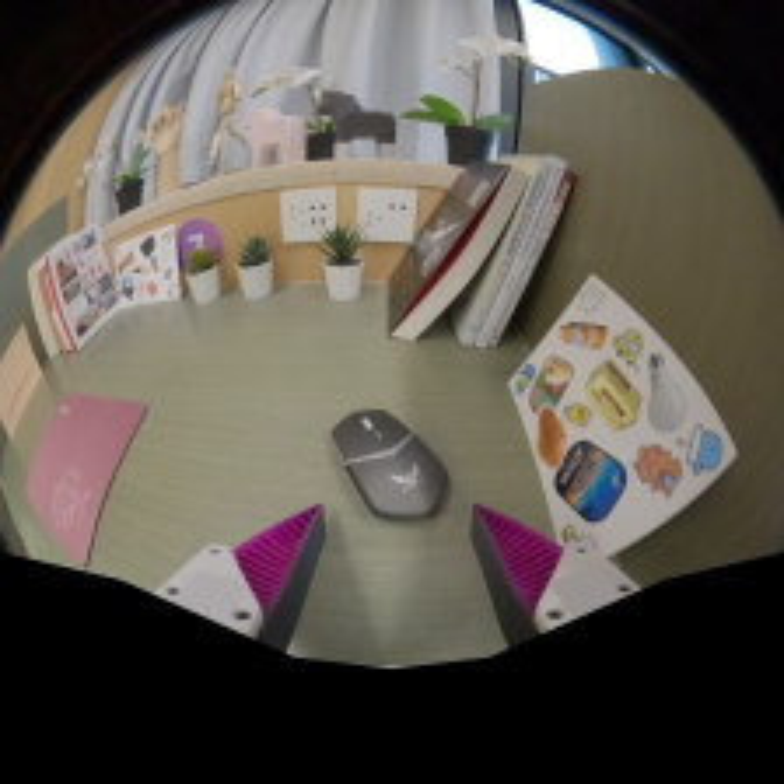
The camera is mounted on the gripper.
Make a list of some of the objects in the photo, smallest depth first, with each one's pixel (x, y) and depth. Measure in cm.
book: [624, 439]; 16.4 cm
black computer mouse: [390, 467]; 20.6 cm
book: [467, 222]; 27.4 cm
book: [512, 288]; 30.9 cm
book: [474, 306]; 33.6 cm
small potted succulent: [341, 246]; 40.1 cm
small potted succulent: [201, 274]; 40.1 cm
white power outlet: [302, 215]; 40.2 cm
purple round card: [197, 232]; 40.2 cm
small potted succulent: [253, 257]; 40.6 cm
white power outlet: [386, 215]; 40.9 cm

